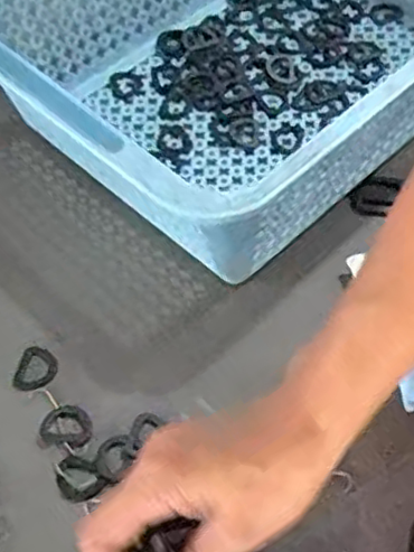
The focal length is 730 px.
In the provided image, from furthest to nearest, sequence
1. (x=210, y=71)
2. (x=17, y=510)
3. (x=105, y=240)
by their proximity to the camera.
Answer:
(x=210, y=71) > (x=105, y=240) > (x=17, y=510)

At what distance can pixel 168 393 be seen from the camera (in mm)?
457

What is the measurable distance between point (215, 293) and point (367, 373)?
216mm

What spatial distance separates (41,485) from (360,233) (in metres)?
0.269

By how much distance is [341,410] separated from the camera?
295 mm

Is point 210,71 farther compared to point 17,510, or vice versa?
point 210,71

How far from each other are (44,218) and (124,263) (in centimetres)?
6.8

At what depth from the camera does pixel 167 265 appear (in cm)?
51.6

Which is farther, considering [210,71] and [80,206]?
[210,71]

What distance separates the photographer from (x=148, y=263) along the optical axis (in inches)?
20.45

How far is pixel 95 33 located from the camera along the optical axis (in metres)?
0.617

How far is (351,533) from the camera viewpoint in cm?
39.5

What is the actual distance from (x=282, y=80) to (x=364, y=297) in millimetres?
357

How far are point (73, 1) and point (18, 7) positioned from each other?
1.83 inches

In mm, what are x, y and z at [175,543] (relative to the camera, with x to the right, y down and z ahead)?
(-13, 114, 307)

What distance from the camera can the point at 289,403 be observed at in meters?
0.301

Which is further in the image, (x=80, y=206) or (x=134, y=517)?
(x=80, y=206)

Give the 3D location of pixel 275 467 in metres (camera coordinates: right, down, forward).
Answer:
(0.028, 0.077, 0.288)

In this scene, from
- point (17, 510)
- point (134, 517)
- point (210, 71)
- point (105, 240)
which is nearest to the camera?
point (134, 517)

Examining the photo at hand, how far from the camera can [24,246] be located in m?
0.529

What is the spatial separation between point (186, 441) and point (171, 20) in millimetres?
452

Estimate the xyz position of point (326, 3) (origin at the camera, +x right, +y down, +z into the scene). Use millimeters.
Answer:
(109, -243, 677)

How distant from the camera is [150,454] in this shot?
310 millimetres
